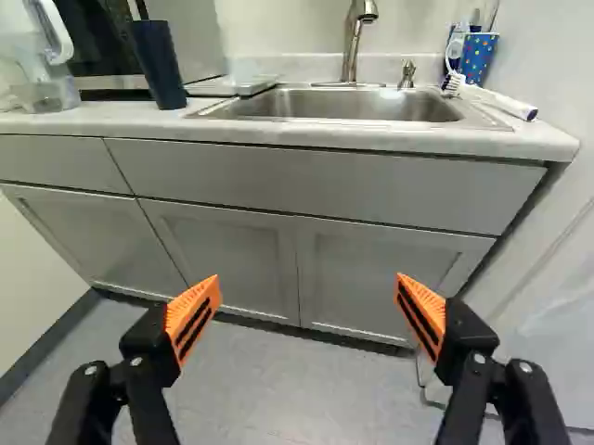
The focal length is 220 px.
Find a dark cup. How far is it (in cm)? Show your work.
Pixel: (158, 65)
Edge pixels: (138, 60), (174, 50)
Apparent size = sqrt((174 - 138)^2 + (60 - 50)^2) = 37 px
Physical size: about 7.8 cm
Distance = focal length * physical size / apparent size = 220 * 7.8 / 37 = 46.4 cm
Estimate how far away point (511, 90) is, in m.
0.518
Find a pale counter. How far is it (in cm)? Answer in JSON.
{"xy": [101, 125], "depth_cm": 48.5}
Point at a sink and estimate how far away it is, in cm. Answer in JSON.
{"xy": [342, 104], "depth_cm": 77.5}
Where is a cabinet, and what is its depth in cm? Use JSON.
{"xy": [222, 251], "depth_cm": 69.2}
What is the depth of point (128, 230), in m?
0.719
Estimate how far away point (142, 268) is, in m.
0.866
